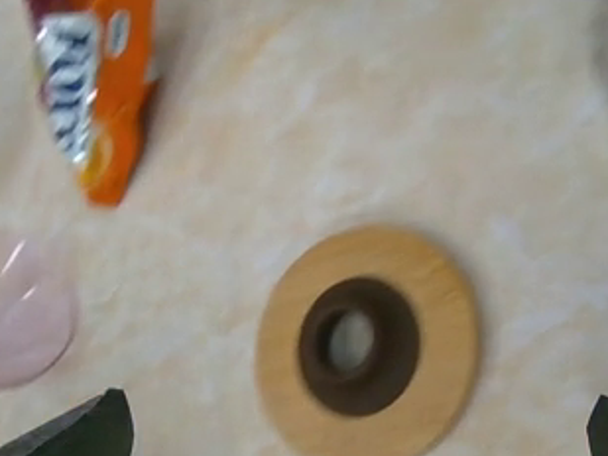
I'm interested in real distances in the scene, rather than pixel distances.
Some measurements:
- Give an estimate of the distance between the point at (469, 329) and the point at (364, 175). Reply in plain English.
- Looks like 10.9 cm.
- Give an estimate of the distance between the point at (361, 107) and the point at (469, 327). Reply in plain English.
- Looks like 14.4 cm.
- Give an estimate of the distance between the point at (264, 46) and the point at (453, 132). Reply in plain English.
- Looks like 14.4 cm.
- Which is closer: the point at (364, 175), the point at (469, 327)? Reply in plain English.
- Going with the point at (469, 327).
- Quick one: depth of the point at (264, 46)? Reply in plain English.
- That's 47.5 cm.
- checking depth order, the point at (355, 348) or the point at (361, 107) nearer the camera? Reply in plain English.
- The point at (355, 348) is in front.
